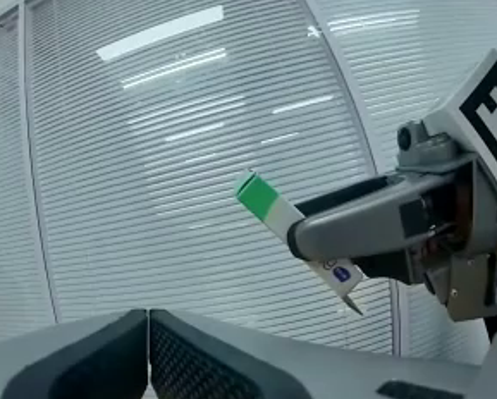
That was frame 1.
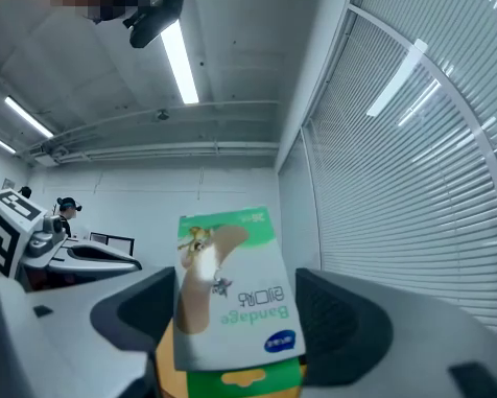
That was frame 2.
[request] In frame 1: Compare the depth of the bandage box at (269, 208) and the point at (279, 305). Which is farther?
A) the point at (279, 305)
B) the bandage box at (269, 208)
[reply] A) the point at (279, 305)
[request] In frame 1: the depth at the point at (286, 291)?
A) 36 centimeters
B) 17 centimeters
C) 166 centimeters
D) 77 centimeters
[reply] D) 77 centimeters
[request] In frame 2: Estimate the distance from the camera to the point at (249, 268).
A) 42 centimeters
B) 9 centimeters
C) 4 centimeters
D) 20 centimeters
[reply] B) 9 centimeters
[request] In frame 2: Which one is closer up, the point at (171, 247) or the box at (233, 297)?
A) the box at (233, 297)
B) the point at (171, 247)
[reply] A) the box at (233, 297)
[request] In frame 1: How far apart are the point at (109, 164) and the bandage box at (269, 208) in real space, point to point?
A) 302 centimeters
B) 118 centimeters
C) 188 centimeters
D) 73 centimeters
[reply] D) 73 centimeters
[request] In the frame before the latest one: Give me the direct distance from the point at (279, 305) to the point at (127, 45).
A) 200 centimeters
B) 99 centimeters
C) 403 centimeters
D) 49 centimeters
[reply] B) 99 centimeters
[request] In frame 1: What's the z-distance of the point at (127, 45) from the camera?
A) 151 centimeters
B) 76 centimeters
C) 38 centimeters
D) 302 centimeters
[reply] B) 76 centimeters
